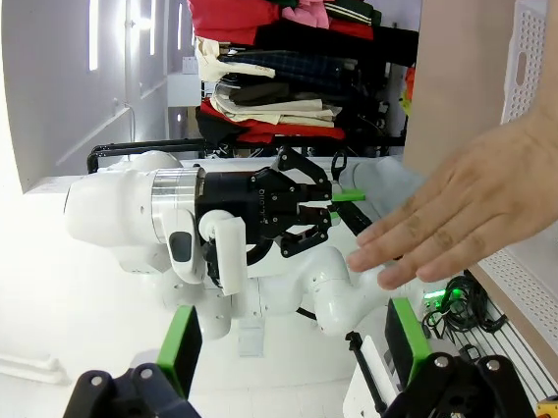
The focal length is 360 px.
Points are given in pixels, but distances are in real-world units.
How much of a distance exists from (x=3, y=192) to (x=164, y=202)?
204.8 cm

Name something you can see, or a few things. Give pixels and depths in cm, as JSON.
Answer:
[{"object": "basket", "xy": [528, 54], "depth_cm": 39.8}]

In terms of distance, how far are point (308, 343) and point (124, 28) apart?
3776 millimetres

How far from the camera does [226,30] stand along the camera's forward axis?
1579 mm

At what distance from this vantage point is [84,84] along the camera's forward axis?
2611mm

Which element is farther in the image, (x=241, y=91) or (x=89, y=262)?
(x=89, y=262)

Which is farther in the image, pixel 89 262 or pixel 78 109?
pixel 78 109

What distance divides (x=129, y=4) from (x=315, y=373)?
4.340 m

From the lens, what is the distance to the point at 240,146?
203.3 cm

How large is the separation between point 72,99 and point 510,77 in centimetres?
284.1

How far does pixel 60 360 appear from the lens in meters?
2.366

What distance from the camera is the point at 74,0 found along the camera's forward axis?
208.4 cm

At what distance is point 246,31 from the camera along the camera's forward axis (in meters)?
1.567

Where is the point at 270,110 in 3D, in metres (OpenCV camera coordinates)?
(-0.046, -0.521, 1.840)

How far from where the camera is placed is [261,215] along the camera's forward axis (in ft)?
1.183

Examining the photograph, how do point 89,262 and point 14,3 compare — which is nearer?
point 14,3

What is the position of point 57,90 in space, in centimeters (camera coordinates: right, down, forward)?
(-158.4, -83.7, 210.6)

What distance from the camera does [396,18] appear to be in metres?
2.517
